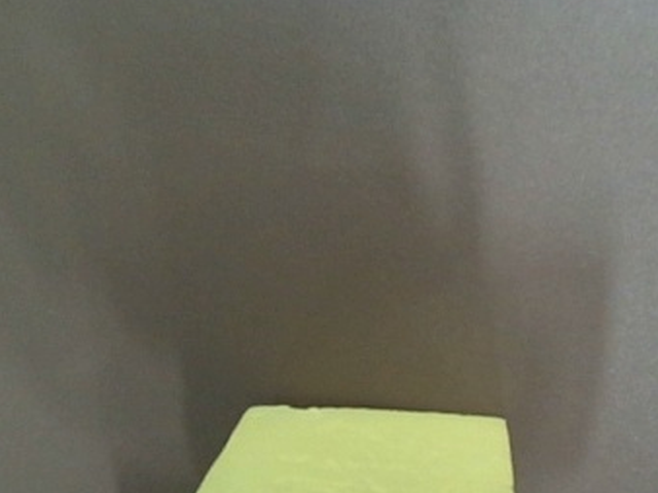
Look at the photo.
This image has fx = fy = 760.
Looking at the surface at 477,211 and the surface at 372,480, the one further back is the surface at 477,211.
In camera coordinates, the surface at 335,404 has a depth of 17.1cm.
Seen from the camera, the surface at 596,295 lies at a depth of 15.4cm.
From the lens, the surface at 549,258 is about 15.5cm away.
The z-distance from the camera to the surface at 351,147 is 16.1cm.
